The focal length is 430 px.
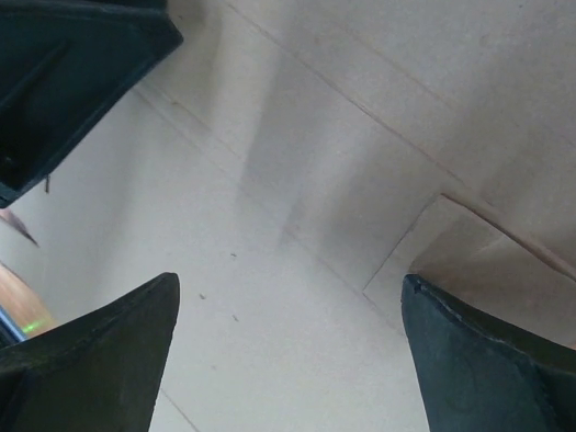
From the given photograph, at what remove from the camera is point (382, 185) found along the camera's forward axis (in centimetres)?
14.3

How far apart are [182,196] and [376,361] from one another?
0.378ft

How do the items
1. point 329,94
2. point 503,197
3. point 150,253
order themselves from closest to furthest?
point 503,197 → point 329,94 → point 150,253

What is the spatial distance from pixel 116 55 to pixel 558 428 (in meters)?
0.155

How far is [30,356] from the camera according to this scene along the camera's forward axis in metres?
0.077

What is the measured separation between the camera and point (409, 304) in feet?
0.460

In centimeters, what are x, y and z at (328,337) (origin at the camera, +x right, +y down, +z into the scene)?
(1.7, 5.2, 18.0)

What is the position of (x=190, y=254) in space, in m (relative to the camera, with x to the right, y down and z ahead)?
(-0.050, 0.020, 0.217)

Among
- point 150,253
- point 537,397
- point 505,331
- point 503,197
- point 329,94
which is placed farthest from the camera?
point 150,253

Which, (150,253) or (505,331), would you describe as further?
(150,253)

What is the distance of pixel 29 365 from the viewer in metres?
0.071

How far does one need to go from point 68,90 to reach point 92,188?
0.118m

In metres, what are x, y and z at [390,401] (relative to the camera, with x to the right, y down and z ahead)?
(0.042, 0.076, 0.172)

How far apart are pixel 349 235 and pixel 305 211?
0.020 metres

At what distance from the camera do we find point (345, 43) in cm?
13.5

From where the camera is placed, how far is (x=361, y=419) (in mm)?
185

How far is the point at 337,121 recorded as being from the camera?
5.70 inches

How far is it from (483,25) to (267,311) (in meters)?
0.141

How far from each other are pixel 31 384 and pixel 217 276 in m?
0.144

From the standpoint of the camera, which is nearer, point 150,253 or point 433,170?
point 433,170

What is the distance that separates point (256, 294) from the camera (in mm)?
198

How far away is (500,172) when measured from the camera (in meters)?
0.120

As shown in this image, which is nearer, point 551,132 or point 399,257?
point 551,132
